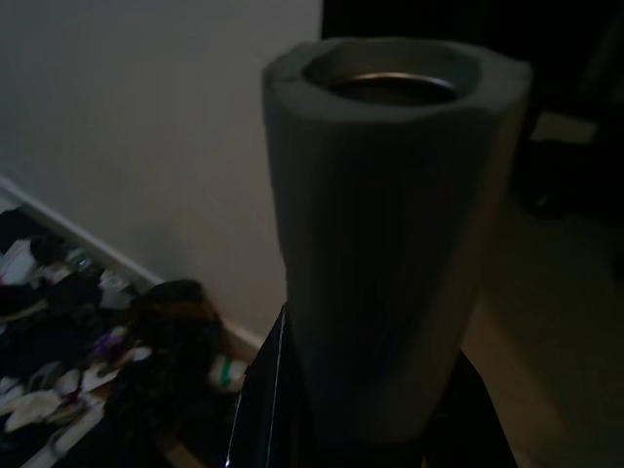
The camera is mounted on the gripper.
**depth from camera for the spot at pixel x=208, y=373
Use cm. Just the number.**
53.3

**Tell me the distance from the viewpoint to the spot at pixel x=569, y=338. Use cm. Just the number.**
72.3

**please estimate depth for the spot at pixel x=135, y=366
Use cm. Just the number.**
54.9

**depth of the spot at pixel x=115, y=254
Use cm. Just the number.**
70.3

